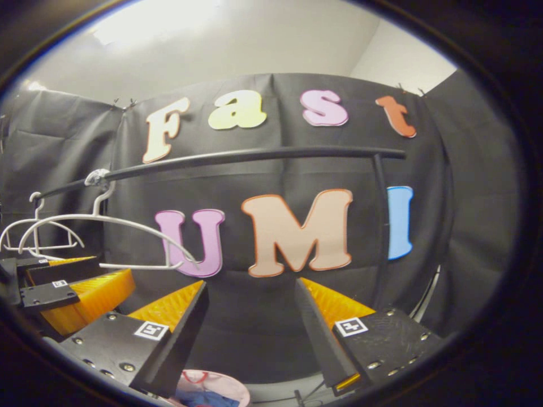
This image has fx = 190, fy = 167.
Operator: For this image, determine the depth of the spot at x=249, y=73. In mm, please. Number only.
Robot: 801
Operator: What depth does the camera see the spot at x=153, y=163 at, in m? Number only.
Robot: 0.225
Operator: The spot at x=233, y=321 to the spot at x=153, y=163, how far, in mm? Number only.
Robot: 645
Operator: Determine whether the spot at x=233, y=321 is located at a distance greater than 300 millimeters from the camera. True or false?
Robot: True
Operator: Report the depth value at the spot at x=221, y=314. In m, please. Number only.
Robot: 0.535
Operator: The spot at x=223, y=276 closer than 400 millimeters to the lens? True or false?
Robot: False
